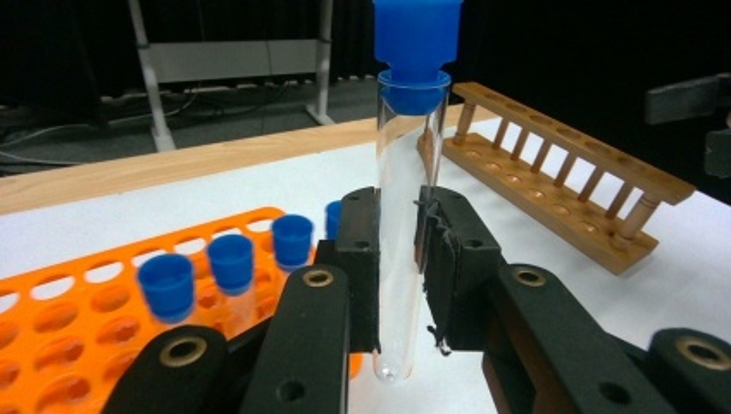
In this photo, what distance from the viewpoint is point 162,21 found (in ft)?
5.158

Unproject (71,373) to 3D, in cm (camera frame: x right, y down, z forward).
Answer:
(-12.5, 7.1, 15.8)

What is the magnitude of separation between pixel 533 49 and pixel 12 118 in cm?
208.3

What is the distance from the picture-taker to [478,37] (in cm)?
137.2

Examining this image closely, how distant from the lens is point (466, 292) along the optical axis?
0.076m

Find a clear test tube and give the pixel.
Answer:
[402,214]

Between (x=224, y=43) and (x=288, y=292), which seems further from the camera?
(x=224, y=43)

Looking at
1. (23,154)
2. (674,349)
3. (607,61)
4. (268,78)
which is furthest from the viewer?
(268,78)

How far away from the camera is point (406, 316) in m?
0.094

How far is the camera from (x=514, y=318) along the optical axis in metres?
0.064

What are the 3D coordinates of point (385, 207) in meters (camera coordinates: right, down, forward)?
(0.004, 0.000, 0.080)

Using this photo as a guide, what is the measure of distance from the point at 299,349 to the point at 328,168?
35.8cm

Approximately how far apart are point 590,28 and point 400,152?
124.1cm

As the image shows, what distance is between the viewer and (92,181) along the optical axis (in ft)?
1.209

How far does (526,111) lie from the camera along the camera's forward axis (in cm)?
38.0

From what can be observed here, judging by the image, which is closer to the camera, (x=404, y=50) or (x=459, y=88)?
(x=404, y=50)

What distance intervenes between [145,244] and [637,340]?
0.340 metres

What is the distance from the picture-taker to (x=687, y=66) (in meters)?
0.872
